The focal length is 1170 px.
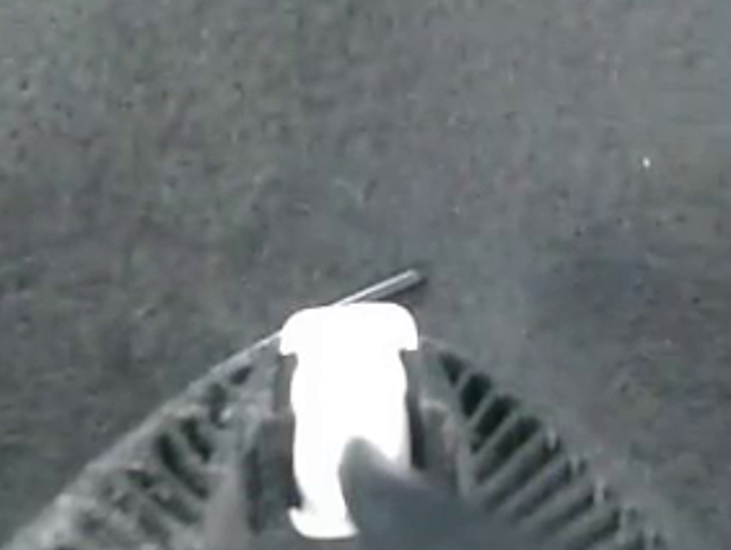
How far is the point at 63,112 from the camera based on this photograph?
19.2cm

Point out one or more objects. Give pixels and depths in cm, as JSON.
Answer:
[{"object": "small white plug", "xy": [348, 406], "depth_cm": 12.2}]

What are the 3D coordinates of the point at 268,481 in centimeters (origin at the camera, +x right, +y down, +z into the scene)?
(-0.9, 2.0, 11.6)

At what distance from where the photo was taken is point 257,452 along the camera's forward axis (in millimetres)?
114

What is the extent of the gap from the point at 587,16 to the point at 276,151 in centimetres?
5.4

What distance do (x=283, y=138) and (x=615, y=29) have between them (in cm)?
5.5

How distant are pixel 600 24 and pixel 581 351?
5.2 centimetres

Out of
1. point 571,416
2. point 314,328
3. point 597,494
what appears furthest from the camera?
point 571,416

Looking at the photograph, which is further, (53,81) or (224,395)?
(53,81)

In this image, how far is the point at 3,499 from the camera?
0.187 m

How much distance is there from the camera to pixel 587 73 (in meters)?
0.183

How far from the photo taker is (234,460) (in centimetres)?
11.1

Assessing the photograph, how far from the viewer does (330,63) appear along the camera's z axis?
0.188 metres

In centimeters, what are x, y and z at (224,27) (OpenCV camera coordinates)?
(-2.3, -4.0, 19.0)

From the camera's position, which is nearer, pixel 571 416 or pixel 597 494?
pixel 597 494

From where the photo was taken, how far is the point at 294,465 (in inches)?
4.75

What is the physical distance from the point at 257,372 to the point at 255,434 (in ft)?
0.037

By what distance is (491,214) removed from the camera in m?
0.182
